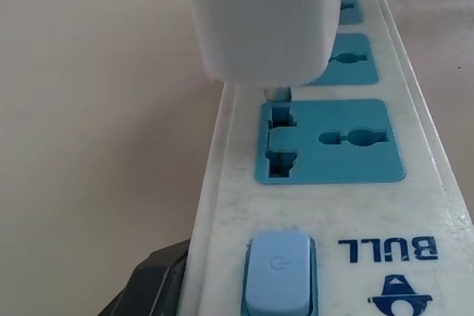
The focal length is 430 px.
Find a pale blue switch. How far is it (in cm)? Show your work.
Position in the image: (277, 280)
Edge pixels: (246, 277), (310, 277)
Apparent span = 310 - 246 = 64 px
True span ≈ 1.1 cm
Depth = focal length × true span / apparent span = 430 × 1.1 / 64 = 7.4 cm
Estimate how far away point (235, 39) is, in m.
0.075
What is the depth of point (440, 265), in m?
0.077
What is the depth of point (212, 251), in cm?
8.0
